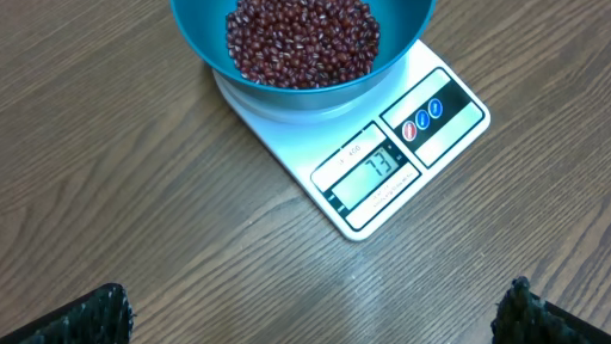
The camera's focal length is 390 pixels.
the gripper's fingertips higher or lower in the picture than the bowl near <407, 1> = lower
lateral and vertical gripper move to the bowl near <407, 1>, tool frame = right by 6cm and up by 6cm
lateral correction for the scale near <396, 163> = right
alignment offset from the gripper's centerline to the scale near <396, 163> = right by 6cm and down by 5cm
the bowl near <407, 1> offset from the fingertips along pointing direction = 22cm
